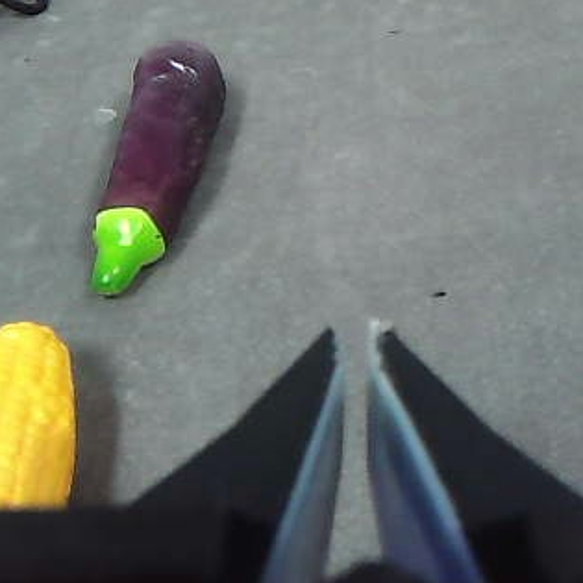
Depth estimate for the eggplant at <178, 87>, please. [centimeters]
Around 38.1 cm.
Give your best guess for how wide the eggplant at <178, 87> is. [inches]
Close to 1.4 in.
